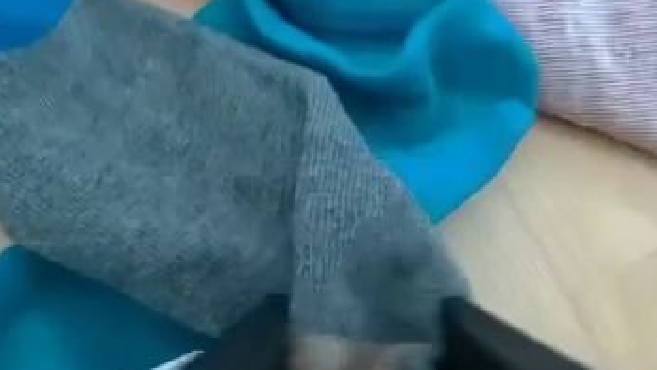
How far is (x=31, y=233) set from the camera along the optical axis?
0.362 feet

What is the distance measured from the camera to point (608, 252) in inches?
6.06

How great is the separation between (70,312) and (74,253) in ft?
0.040

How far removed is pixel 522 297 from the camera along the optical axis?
0.475ft

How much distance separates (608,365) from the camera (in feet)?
0.469

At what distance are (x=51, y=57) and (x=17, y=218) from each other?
3.4 cm

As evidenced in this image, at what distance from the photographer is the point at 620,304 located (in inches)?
5.88

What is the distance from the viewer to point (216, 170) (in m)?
0.115

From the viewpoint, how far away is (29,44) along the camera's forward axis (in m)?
0.123

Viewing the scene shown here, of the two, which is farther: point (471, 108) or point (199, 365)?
point (471, 108)

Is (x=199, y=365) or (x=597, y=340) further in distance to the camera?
(x=597, y=340)

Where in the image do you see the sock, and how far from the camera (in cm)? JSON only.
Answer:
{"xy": [180, 168], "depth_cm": 11.6}

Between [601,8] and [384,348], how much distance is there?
0.339 ft

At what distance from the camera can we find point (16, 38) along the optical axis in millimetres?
123

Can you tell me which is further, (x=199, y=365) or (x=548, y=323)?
(x=548, y=323)

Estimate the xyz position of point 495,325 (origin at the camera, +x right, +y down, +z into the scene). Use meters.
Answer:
(0.025, 0.021, 0.091)

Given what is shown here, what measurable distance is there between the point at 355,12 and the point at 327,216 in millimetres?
55

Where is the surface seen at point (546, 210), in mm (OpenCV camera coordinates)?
(54, 7, 155)
